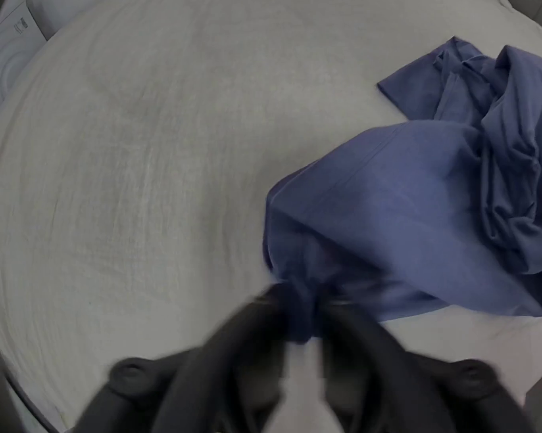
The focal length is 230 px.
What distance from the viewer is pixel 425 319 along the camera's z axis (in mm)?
117

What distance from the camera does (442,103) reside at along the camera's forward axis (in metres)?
0.138

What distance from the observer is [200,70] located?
6.65 inches

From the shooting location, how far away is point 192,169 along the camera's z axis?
0.142 meters

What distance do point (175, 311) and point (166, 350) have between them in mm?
28

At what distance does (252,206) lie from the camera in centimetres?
13.2

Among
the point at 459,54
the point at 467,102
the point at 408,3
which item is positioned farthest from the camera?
the point at 408,3

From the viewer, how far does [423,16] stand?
0.177m

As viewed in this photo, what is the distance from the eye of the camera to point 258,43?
6.80 inches

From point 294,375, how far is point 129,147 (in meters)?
0.196

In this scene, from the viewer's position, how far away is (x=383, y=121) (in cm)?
13.8

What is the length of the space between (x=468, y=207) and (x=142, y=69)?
332 millimetres

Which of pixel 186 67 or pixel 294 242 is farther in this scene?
pixel 186 67

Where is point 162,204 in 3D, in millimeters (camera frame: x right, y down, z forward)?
(-71, -6, 138)

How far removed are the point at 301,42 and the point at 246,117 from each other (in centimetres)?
10.7

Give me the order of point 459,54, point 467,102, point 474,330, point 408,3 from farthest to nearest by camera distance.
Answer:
point 408,3
point 459,54
point 467,102
point 474,330

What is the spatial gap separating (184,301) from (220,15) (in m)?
0.305

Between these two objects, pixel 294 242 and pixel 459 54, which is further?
pixel 459 54

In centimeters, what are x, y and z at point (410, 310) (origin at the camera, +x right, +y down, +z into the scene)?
(8.6, 6.4, 11.8)

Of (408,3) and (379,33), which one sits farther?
(408,3)

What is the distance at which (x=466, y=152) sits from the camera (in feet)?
0.393

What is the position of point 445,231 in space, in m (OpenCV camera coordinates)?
(0.116, 0.014, 0.121)

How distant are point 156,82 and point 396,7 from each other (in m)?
0.330
